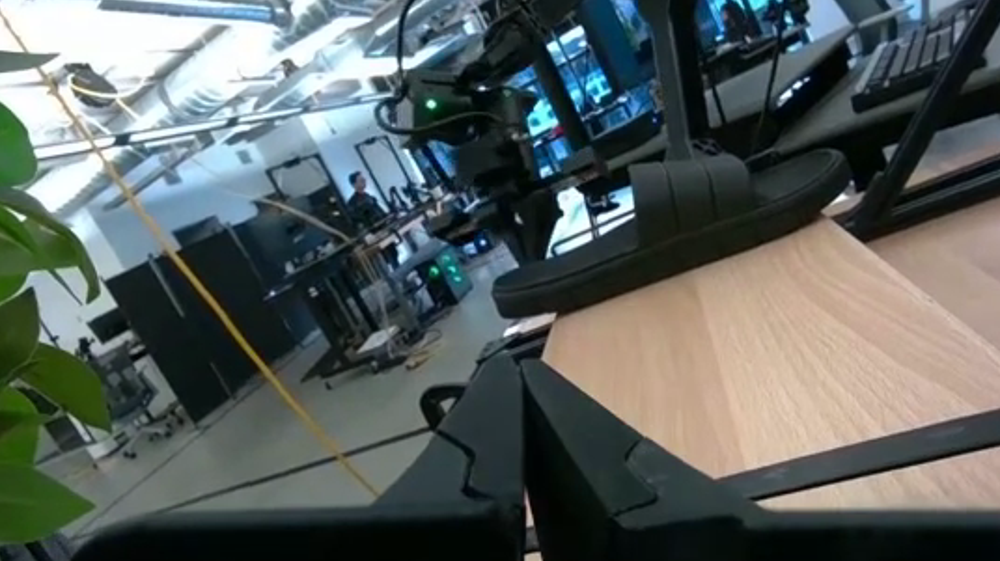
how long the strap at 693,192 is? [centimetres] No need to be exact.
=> Approximately 8 centimetres.
